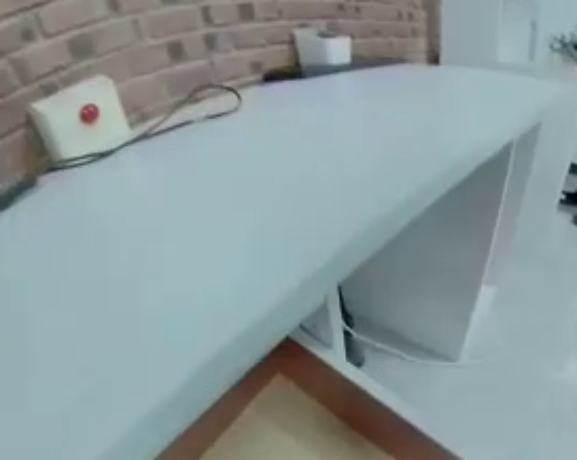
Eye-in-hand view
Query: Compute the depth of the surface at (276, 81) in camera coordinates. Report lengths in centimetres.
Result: 78.3 centimetres
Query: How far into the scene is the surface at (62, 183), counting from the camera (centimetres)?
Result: 35.7 centimetres
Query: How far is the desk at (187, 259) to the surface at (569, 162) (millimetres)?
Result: 1608 millimetres
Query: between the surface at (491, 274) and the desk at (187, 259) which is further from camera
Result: the surface at (491, 274)
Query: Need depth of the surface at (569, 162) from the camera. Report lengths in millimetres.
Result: 1128 millimetres
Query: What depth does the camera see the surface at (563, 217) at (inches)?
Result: 56.0 inches
